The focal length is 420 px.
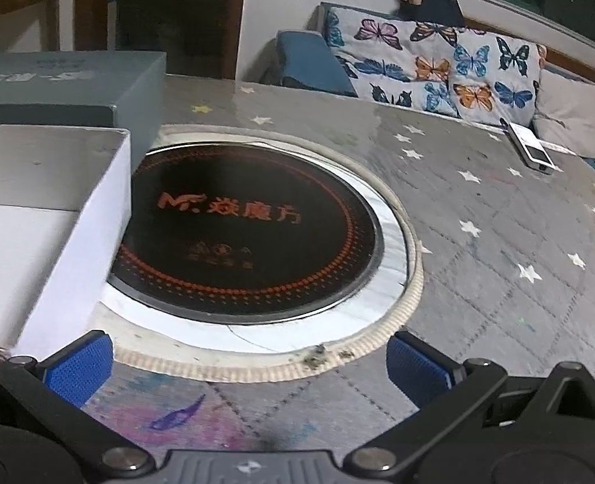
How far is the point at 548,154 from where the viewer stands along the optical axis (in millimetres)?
600

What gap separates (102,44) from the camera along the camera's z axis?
1.981 m

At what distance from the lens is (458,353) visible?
23.6cm

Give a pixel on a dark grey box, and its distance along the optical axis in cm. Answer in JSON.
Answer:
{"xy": [27, 94], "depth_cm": 27.5}

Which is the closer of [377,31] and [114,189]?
[114,189]

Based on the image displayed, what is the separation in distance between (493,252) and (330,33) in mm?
1651

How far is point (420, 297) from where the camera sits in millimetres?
271

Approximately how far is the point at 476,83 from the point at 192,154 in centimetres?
182.3

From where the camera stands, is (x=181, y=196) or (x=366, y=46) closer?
(x=181, y=196)

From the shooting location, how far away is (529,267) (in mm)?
322

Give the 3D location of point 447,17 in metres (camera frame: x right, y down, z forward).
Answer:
(0.759, -1.068, 1.768)

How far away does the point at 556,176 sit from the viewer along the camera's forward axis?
0.525 metres

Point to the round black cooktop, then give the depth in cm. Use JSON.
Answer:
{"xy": [249, 231], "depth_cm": 30.1}

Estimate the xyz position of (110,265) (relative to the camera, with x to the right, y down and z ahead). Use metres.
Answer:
(-0.111, 0.014, 0.237)

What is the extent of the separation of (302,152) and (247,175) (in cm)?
8.1

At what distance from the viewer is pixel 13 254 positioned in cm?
22.8

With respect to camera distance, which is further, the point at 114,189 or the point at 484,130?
the point at 484,130

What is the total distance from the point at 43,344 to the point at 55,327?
0.013 metres

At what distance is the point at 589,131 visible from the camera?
193.6 cm

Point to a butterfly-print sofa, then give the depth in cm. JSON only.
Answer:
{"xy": [448, 71], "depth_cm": 175.3}
